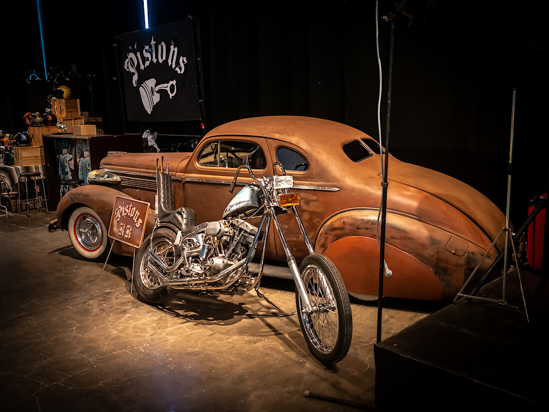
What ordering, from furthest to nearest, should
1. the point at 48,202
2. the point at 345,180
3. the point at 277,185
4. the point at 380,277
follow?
1. the point at 48,202
2. the point at 345,180
3. the point at 277,185
4. the point at 380,277

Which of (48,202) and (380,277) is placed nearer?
(380,277)

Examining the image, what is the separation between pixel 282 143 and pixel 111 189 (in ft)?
7.39

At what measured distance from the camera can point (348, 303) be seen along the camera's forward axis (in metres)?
2.84

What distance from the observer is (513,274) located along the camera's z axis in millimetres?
3691

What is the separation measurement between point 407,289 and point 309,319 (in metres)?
0.94

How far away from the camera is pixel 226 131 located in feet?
14.9

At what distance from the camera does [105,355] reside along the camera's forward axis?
322 cm

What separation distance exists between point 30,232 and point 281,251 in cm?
427

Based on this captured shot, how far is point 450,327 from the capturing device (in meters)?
2.71

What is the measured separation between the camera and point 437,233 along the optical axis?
3531mm

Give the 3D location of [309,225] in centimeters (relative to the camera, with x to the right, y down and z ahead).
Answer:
(31, 17, 408)

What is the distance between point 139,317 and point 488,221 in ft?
9.69

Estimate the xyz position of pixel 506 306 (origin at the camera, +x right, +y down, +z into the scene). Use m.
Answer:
(1.49, 0.65, 2.98)

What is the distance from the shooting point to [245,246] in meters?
3.63

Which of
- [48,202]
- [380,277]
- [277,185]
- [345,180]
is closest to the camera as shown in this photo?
[380,277]

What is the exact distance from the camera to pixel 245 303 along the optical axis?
13.4ft

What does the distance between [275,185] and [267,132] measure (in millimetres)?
1247

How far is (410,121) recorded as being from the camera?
5270 millimetres

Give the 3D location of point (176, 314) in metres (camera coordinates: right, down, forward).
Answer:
(-0.81, 0.91, 3.87)

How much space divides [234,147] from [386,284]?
7.09ft

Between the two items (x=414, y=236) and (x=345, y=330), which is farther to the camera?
(x=414, y=236)

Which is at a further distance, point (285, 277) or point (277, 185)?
point (285, 277)
